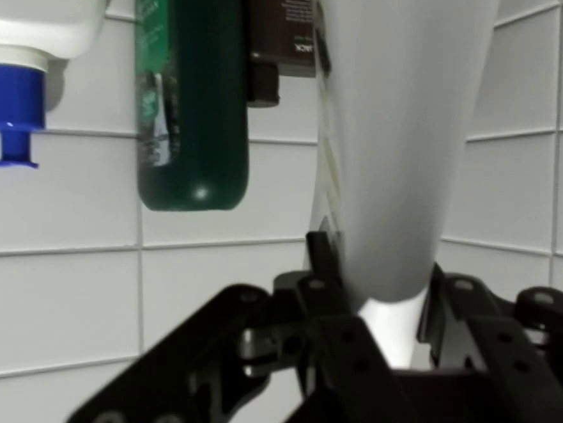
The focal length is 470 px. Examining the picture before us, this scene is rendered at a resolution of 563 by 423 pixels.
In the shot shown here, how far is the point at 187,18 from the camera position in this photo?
9.47 inches

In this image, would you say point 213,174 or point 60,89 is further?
point 60,89

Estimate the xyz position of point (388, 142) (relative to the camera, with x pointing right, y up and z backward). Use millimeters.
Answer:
(31, 20, -137)

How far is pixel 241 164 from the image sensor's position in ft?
0.822

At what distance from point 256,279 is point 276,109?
0.125m

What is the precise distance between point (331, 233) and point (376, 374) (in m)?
0.077

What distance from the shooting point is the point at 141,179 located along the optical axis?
27.4 centimetres

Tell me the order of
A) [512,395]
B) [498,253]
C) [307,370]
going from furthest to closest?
1. [498,253]
2. [307,370]
3. [512,395]

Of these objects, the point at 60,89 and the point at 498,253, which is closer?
the point at 60,89

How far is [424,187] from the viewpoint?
140 millimetres

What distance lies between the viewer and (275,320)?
4.70 inches

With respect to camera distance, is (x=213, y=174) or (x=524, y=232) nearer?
(x=213, y=174)

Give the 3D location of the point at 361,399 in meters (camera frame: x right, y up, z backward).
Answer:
(0.013, -0.031, -0.077)

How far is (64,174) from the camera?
0.952ft

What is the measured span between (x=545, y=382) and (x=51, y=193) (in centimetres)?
28.1

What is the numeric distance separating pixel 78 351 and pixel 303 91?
0.236 meters

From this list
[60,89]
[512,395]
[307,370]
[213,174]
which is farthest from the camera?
[60,89]

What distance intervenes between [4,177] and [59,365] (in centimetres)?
11.9

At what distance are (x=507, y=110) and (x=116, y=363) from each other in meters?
0.303

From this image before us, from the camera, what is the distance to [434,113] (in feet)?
0.433

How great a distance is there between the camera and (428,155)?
0.136 meters

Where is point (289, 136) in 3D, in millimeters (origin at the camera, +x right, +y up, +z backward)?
(6, 56, -350)

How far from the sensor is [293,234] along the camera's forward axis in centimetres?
35.5
